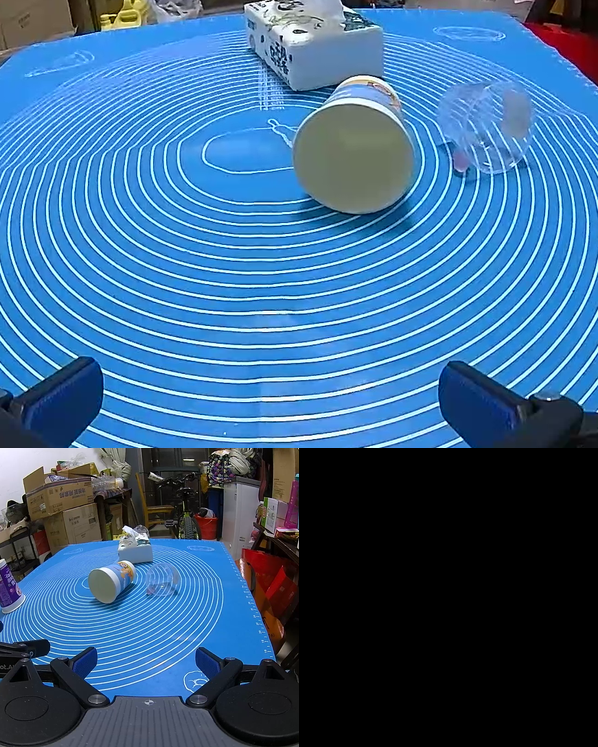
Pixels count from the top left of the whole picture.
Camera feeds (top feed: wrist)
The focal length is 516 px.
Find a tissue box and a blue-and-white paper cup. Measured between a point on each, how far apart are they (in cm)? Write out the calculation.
Tissue box: pixel (315, 44), depth ≈ 39.9 cm
Blue-and-white paper cup: pixel (356, 150), depth ≈ 27.6 cm
Offset across the image ≈ 11.3 cm
Depth offset = 39.9 − 27.6 = 12.3 cm
Distance = √(offset across the image² + depth offset²) = √(11.3² + 12.3²) = 16.7 cm
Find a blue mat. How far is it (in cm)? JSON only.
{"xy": [204, 308], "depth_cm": 25.3}
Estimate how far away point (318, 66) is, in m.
0.41
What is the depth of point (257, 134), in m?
0.38
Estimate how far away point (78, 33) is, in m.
1.30
